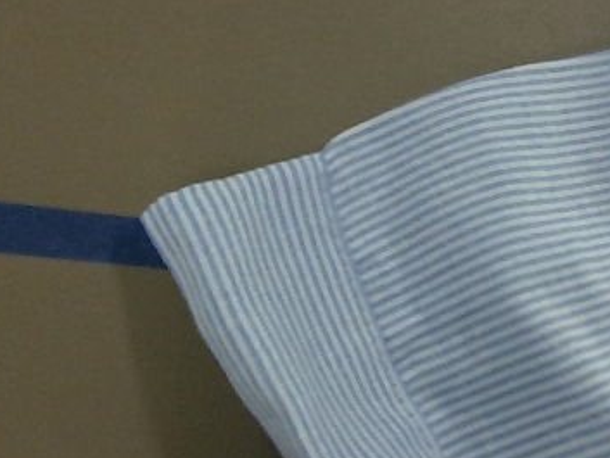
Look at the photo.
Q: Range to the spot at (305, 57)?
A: Approximately 7.1 inches
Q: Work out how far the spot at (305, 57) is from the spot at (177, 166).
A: Approximately 1.5 inches
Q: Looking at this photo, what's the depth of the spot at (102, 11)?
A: Approximately 6.7 inches
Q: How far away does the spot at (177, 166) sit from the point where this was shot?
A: Approximately 6.7 inches
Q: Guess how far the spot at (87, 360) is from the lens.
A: Approximately 6.5 inches
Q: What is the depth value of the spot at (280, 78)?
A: Approximately 7.0 inches
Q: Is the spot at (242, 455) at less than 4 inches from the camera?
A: No
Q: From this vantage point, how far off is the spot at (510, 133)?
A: Approximately 7.3 inches
